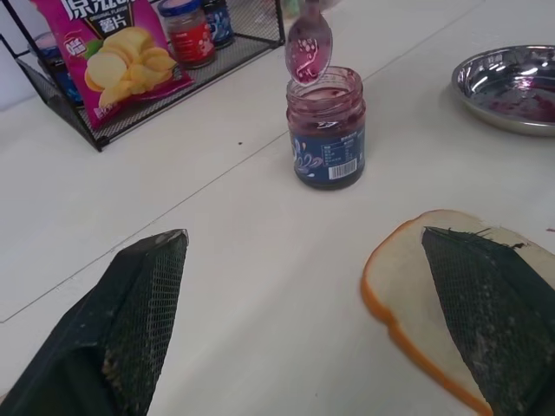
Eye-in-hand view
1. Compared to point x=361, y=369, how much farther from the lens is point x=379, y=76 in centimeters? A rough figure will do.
around 21 centimetres
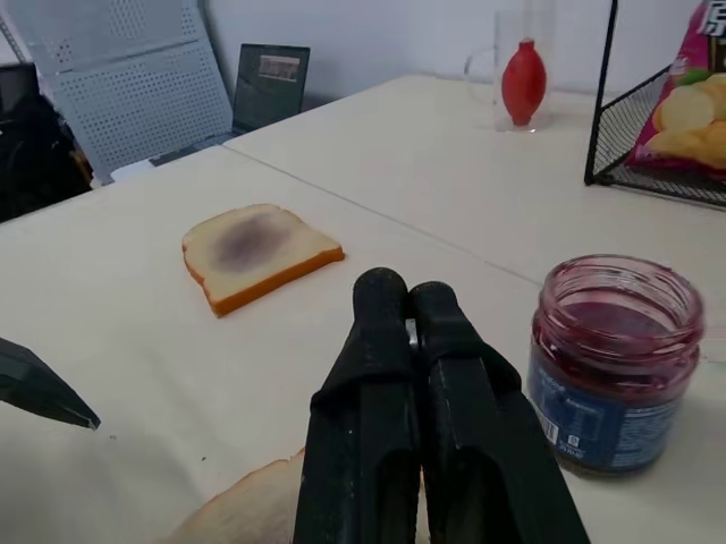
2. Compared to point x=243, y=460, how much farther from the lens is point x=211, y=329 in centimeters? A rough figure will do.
around 9 centimetres
